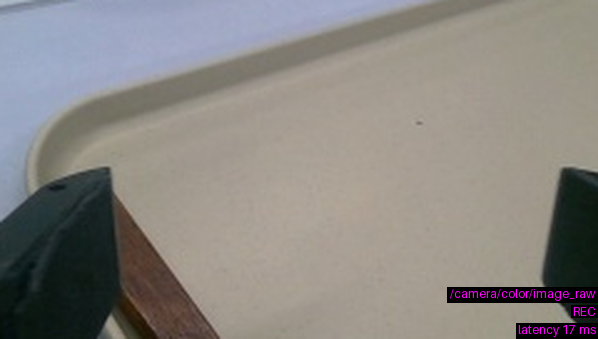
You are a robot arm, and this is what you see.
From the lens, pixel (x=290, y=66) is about 22.0 centimetres away.
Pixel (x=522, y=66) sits 27.5 centimetres from the camera.
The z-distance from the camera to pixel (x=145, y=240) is 13.9 centimetres.
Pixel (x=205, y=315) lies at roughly 14.4 centimetres from the camera.
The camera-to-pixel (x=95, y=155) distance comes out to 16.6 centimetres.
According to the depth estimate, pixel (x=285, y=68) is 21.8 centimetres from the camera.
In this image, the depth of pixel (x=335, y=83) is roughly 22.4 centimetres.
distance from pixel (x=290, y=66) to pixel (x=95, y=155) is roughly 8.8 centimetres
